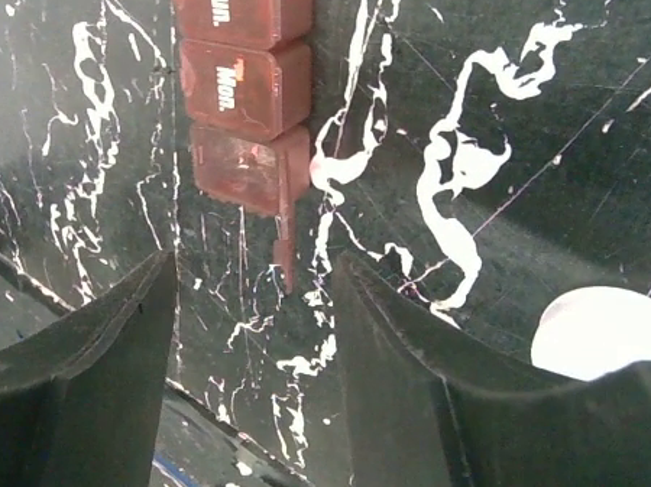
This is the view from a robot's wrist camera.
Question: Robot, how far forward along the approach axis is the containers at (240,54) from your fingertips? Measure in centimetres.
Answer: 5.9cm or so.

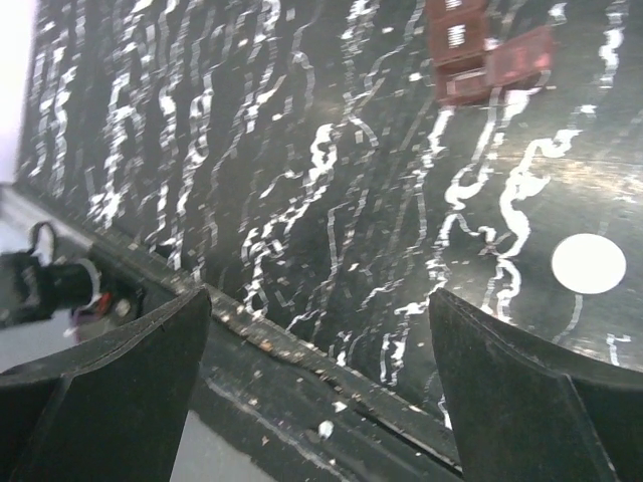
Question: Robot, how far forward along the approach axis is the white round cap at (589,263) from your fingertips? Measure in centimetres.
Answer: 8.1cm or so.

